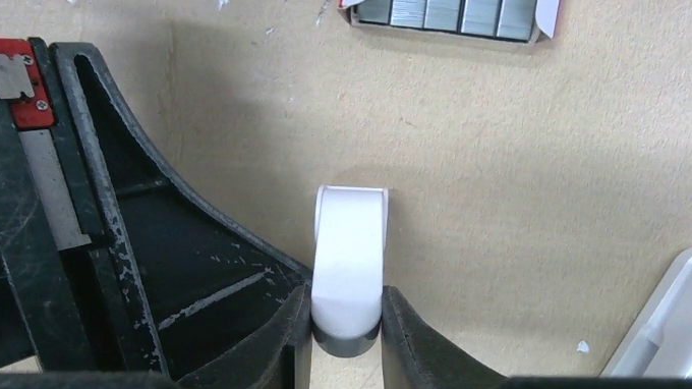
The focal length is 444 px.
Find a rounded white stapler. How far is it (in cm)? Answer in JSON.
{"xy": [350, 245], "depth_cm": 14.7}
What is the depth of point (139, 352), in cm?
11.8
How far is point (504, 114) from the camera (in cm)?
17.6
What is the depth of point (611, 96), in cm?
17.1
